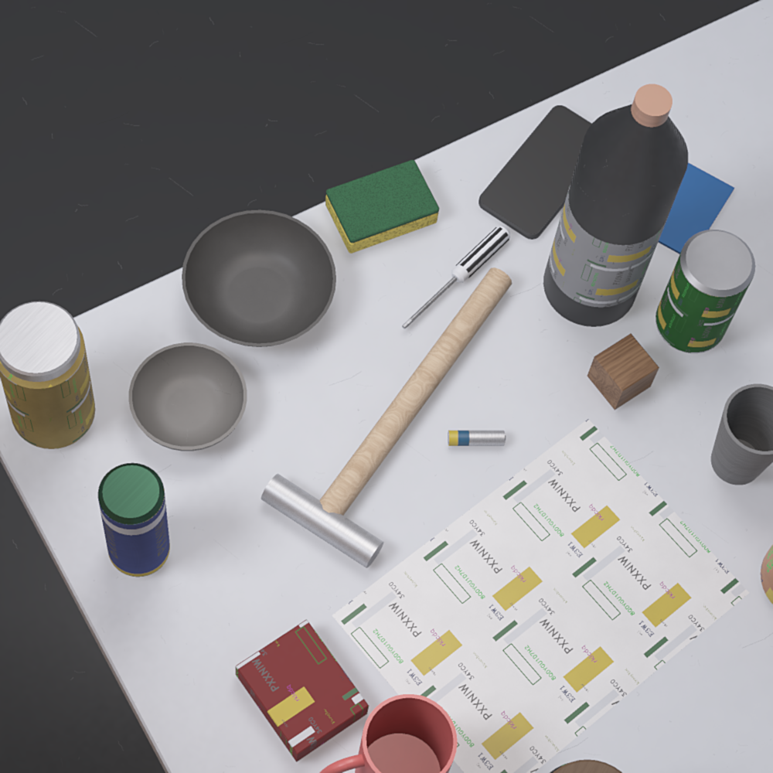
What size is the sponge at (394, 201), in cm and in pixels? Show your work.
True span ~ 9.4 cm
Opposite edges: (334, 223), (429, 189)
Span in pixels = sqrt((429 - 334)**2 + (223 - 189)**2) = 101 px
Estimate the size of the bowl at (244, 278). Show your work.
True span ~ 13.8 cm
Opposite edges: (182, 278), (335, 278)
Span in pixels = 335 - 182 = 153 px
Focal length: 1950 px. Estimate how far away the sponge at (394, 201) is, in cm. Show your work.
Distance = focal length * true span / span in pixels = 1950 * 9.4 / 101 = 181.5 cm
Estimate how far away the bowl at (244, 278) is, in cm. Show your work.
Distance = focal length * true span / span in pixels = 1950 * 13.8 / 153 = 175.9 cm
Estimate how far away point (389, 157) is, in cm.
260.4
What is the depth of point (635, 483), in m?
1.730
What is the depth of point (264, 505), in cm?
169.9
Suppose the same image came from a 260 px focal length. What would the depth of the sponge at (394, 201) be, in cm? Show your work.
Distance = focal length * true span / span in pixels = 260 * 9.4 / 101 = 24.2 cm
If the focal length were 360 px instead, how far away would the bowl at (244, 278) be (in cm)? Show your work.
Distance = focal length * true span / span in pixels = 360 * 13.8 / 153 = 32.5 cm
